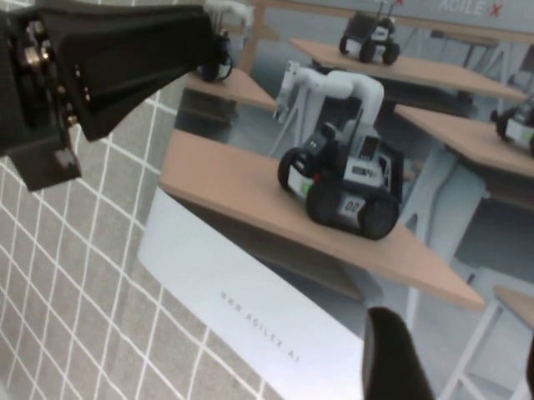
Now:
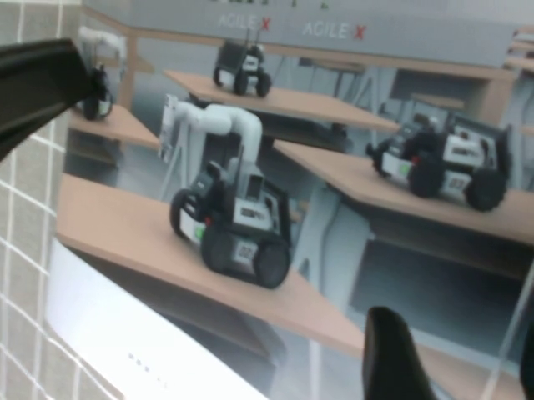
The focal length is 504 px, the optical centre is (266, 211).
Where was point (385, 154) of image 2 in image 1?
[510, 121]
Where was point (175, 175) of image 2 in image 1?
[288, 134]
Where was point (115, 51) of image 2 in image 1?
[241, 19]
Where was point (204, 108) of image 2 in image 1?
[326, 74]
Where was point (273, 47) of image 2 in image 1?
[405, 19]
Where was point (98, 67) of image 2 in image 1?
[221, 33]
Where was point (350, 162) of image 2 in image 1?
[472, 127]
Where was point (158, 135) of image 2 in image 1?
[275, 97]
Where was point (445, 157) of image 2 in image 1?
out of view
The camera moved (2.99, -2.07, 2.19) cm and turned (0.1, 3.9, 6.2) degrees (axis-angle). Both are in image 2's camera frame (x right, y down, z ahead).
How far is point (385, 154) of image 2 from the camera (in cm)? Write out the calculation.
In image 1: (510, 121)
Lens distortion: small
With the camera's turn undone = (510, 121) rotated by (-0.1, -3.9, -6.2) degrees = (458, 101)
Disparity in x = 458 - 385 = 73 px
Pixels from centre = 458 - 266 = 192 px
Depth = (focal length × move right - pixels from centre × move ahead) / disparity = (504 × 2.99 - 192 × 2.19) / 73 = (1506.96 - 420.48) / 73 = 1086.48 / 73 = 14.9 cm
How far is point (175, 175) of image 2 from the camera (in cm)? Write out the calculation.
In image 1: (288, 134)
Lens distortion: small
With the camera's turn undone = (288, 134) rotated by (-0.1, -3.9, -6.2) degrees = (245, 135)
Disparity in x = 245 - 175 = 70 px
Pixels from centre = 245 - 266 = -21 px
Depth = (focal length × move right - pixels from centre × move ahead) / disparity = (504 × 2.99 - (-21) × 2.19) / 70 = (1506.96 - (-45.99)) / 70 = 1552.95 / 70 = 22.2 cm
